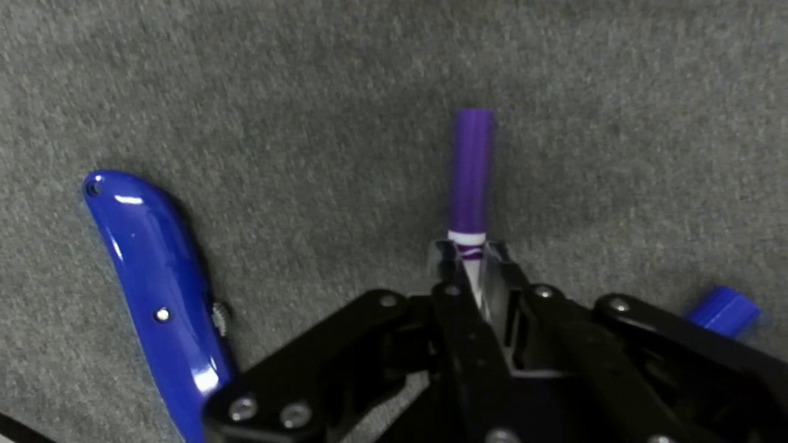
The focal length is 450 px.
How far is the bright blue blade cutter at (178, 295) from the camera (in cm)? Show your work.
Real span ≈ 3.1 cm
Edge pixels: (130, 314), (208, 284)
Apparent span = √((208 − 130)² + (314 − 284)²) = 84 px
Depth = focal length × real span ÷ apparent span = 450 × 3.1 ÷ 84 = 16.6 cm
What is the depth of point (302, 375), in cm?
9.1
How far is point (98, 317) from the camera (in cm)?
18.8
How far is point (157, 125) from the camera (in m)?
0.171
